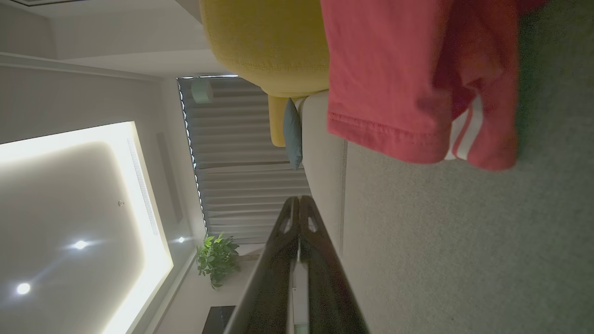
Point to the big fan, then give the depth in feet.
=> The camera can't see the big fan from here.
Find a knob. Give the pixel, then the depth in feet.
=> There isn't a knob in this view.
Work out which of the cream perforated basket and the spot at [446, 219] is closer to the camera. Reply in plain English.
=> I don't see the cream perforated basket anywhere in the frame.
